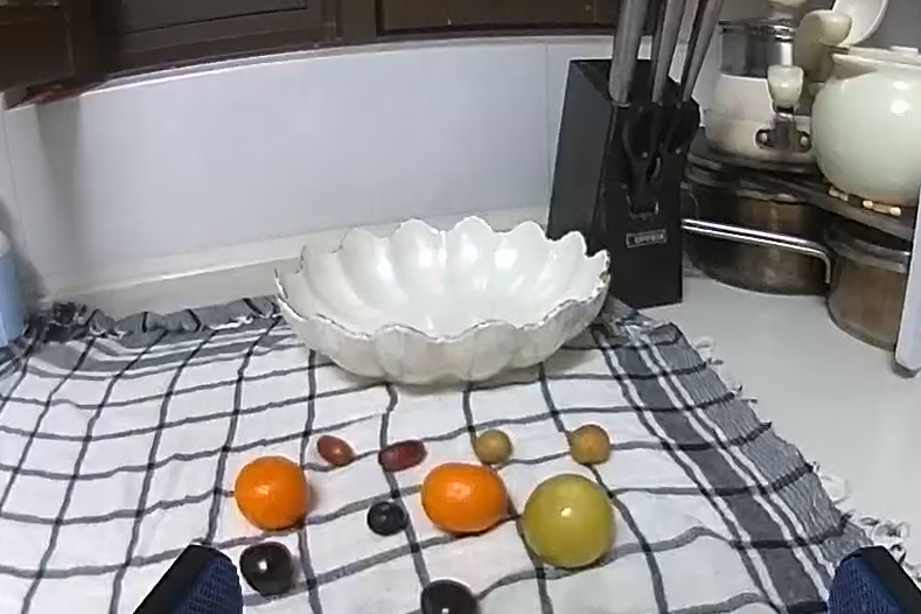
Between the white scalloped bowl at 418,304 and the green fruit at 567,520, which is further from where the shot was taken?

the white scalloped bowl

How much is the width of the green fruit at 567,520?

4.9 centimetres

